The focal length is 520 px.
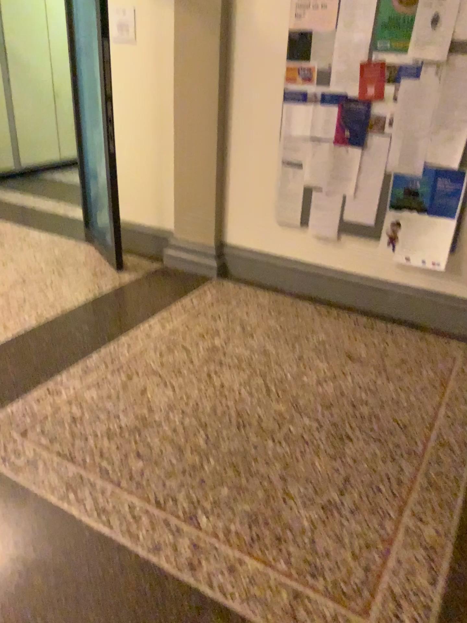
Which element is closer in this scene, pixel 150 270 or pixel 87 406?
pixel 87 406

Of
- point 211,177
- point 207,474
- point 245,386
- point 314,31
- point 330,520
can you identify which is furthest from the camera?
point 211,177

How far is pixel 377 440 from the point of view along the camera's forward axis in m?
2.36

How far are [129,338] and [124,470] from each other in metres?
1.12

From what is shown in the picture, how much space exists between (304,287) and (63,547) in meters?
2.40

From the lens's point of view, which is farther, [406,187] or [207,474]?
[406,187]

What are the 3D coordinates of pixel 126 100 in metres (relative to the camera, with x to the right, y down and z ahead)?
(-0.80, -1.55, 3.91)

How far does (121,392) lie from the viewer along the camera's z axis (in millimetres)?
2631

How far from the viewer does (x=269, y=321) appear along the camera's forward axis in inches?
134

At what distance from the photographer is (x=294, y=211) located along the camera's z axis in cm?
353

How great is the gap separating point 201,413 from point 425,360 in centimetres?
138

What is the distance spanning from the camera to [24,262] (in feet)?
13.8

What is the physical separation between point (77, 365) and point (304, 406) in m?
1.24

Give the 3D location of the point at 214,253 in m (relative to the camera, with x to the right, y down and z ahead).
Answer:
(-0.14, -0.39, 3.90)

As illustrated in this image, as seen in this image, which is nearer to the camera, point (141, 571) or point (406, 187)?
point (141, 571)

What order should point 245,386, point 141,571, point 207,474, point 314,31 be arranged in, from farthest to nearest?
point 314,31 > point 245,386 > point 207,474 > point 141,571

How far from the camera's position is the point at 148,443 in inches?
90.2

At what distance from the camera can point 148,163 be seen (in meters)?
4.02

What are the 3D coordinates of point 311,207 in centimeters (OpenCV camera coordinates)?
(52, -65, 345)

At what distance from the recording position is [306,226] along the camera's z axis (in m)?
3.52

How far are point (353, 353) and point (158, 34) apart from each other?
99.3 inches

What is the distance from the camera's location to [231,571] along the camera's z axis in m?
1.72

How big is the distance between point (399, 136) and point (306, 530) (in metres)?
2.23
